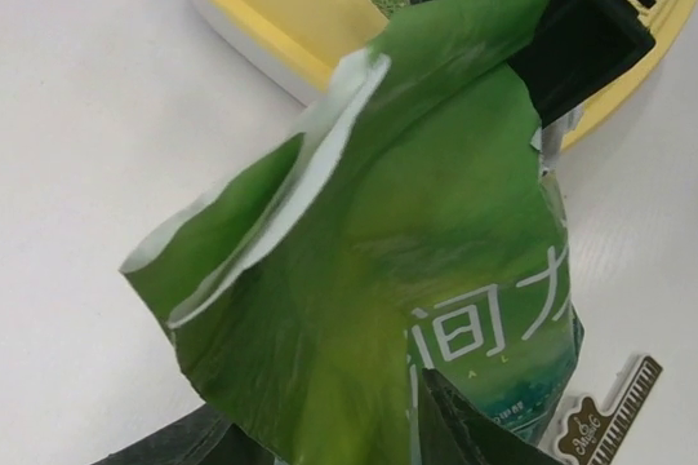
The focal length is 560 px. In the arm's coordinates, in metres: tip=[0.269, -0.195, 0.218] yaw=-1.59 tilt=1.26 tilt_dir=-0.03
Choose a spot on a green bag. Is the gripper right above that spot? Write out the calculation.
Green bag: at (365, 265)
Going straight down, the gripper lands at: (349, 375)
Gap right in the picture ≈ 0.004 m
Gap up in the picture ≈ 0.026 m
Picture right, in the arm's axes = (cos(yaw), sin(yaw)) = (cos(-1.59), sin(-1.59)) = (-0.019, -1.000)
Picture up, in the arm's axes = (-sin(yaw), cos(yaw)) = (1.000, -0.019)
Move = gap right · picture right + gap up · picture up = 0.004 · (-0.019, -1.000) + 0.026 · (1.000, -0.019) = (0.026, -0.004) m
Goal = tip + move = (0.269, -0.195) + (0.026, -0.004) = (0.295, -0.199) m
Distance to move = √(0.026² + (-0.004)²) = 0.026 m
Lined up (within 0.02 m)? 0.026 ≥ 0.02, so no
